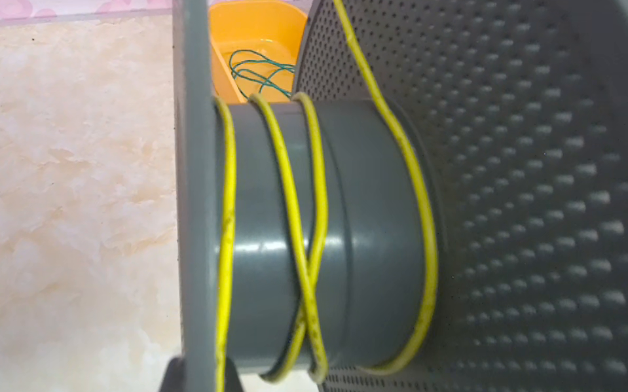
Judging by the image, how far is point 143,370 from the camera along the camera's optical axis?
14.81 inches

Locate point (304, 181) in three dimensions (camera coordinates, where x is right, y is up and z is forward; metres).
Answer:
(-0.004, 0.004, 0.115)

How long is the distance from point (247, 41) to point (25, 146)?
0.35 metres

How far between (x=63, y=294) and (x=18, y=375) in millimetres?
70

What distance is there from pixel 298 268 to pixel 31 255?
0.38 m

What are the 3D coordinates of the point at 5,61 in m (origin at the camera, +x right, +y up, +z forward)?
(-0.391, 0.157, 0.472)

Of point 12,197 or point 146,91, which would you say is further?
point 146,91

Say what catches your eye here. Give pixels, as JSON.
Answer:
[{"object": "hub", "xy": [354, 229]}, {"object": "yellow cable", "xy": [294, 216]}]

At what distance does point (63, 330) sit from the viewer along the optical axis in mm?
362

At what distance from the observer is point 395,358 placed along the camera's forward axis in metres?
0.13

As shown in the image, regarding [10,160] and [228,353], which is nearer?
[228,353]

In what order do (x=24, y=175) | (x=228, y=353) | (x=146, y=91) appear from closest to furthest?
(x=228, y=353) < (x=24, y=175) < (x=146, y=91)

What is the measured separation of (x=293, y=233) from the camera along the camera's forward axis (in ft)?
0.36

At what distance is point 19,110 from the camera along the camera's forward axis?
445mm

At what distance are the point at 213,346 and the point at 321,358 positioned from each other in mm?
59

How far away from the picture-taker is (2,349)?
13.19 inches

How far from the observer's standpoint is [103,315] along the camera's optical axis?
1.254ft

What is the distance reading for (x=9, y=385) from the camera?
32.7cm
